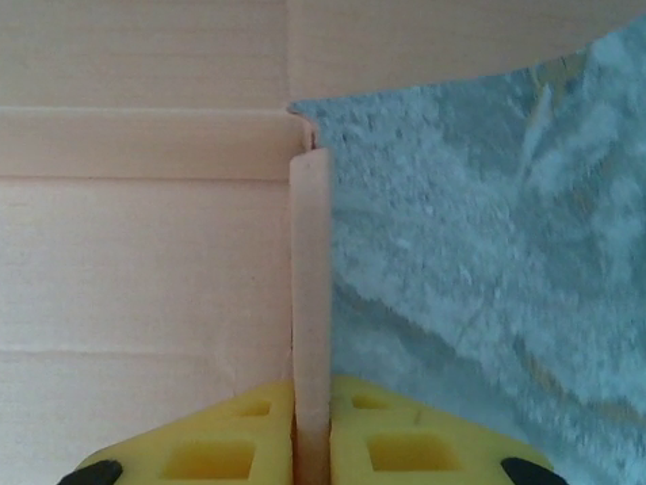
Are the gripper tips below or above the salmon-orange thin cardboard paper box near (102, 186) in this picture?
Below
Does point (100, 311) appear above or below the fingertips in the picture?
Above
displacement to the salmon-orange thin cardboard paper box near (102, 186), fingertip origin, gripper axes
Left: 0.045 m; up: 0.028 m; forward: 0.035 m
